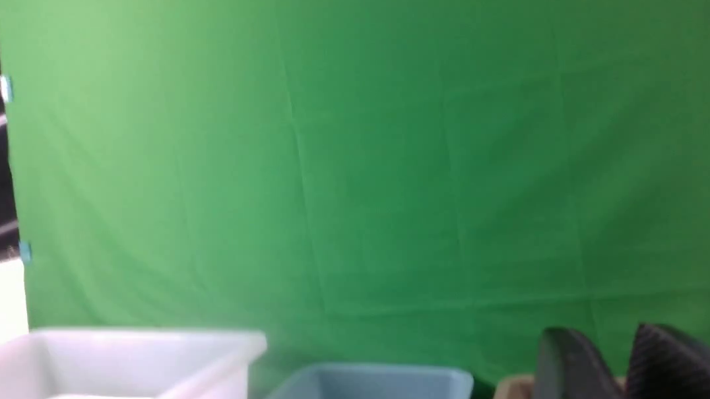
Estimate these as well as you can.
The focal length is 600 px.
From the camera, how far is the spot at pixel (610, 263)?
About 64.9 cm.

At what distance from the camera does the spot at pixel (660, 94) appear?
About 61.2 cm.

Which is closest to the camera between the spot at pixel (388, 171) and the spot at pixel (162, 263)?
The spot at pixel (388, 171).

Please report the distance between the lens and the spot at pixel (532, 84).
About 65.7 cm.

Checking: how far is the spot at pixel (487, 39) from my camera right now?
About 67.0 cm.

